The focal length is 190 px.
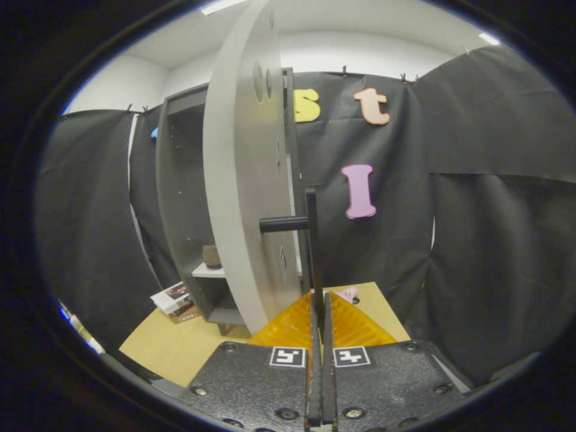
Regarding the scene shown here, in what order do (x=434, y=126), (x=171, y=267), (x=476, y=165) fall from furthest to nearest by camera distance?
(x=171, y=267)
(x=434, y=126)
(x=476, y=165)

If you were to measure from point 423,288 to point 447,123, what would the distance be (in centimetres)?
111.8

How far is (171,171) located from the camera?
500 millimetres

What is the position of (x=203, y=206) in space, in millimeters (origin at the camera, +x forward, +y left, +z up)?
(686, 323, 40)

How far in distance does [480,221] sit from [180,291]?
1.39 m

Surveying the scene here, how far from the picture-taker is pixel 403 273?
0.94m

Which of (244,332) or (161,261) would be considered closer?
(244,332)

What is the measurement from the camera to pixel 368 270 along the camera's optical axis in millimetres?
983

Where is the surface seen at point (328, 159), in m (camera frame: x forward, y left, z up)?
(0.907, -0.194, 0.320)

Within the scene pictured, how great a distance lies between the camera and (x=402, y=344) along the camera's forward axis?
0.06 m

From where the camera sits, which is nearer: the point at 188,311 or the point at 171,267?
the point at 188,311

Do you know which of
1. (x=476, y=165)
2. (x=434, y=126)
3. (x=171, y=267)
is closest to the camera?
(x=476, y=165)

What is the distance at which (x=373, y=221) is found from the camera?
0.93 meters

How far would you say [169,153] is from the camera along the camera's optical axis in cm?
47.6

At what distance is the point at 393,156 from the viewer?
2.782 ft

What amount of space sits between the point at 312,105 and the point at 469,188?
0.91 meters

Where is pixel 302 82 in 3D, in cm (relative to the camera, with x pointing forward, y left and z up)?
(84.2, -4.0, 87.5)

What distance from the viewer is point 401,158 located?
84.1cm

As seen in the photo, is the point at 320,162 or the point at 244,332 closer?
the point at 244,332

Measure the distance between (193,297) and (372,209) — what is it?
904 millimetres

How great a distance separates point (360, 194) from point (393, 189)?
188 mm

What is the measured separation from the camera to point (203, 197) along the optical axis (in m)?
0.69

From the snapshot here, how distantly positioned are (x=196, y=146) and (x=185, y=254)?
0.44 meters
